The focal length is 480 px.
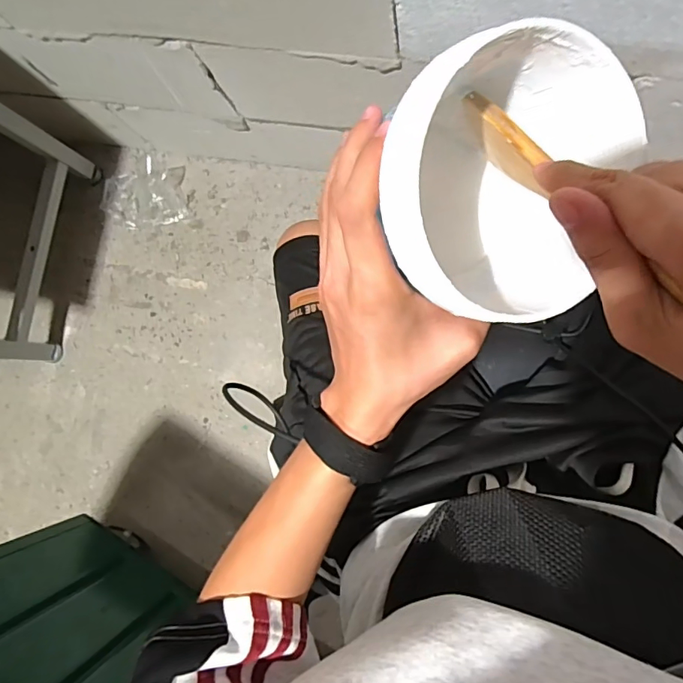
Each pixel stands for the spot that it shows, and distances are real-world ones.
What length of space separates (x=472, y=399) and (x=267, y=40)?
53.9cm

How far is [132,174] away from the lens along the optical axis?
106.2 centimetres

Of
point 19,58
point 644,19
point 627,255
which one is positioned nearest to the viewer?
point 627,255

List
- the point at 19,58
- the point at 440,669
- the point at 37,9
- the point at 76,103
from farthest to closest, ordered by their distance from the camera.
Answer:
the point at 76,103 → the point at 19,58 → the point at 37,9 → the point at 440,669

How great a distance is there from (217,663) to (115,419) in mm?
837

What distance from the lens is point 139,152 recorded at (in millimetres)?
1086

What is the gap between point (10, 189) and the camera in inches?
45.21

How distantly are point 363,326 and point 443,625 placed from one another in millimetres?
175

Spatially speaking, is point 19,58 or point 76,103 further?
point 76,103

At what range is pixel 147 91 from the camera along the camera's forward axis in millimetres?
820

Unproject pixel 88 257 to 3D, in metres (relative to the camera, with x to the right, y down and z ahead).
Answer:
(-0.547, -0.181, 1.049)

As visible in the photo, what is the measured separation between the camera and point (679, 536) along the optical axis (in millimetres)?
377

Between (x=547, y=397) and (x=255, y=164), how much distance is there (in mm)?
811

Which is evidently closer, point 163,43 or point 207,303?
point 163,43

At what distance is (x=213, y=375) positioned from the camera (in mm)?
1003

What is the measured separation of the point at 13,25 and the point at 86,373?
0.62m

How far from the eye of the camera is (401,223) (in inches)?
8.69

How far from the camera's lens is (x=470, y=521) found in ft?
1.16

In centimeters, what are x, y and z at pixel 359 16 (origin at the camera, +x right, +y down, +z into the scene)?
(2.1, -38.5, 57.2)

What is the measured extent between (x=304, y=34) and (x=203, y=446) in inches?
30.03

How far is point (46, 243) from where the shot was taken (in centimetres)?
97.2

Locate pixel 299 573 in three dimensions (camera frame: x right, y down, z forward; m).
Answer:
(-0.027, 0.150, 0.313)

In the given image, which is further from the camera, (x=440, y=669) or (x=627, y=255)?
(x=440, y=669)
